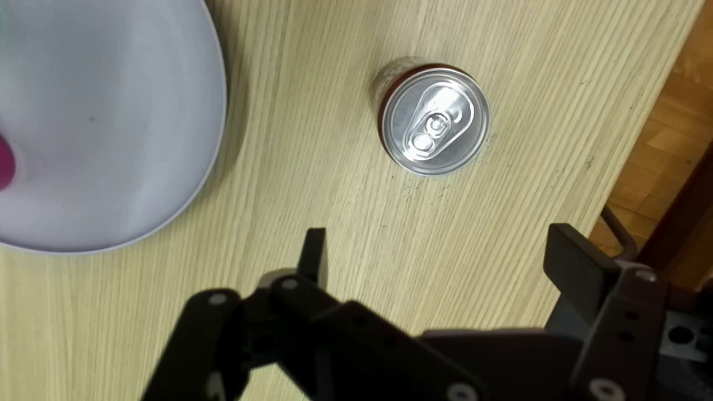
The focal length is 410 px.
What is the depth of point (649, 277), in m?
0.112
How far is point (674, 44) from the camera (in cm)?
29.2
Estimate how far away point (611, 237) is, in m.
1.120
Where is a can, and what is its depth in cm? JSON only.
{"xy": [429, 102], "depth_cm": 19.8}
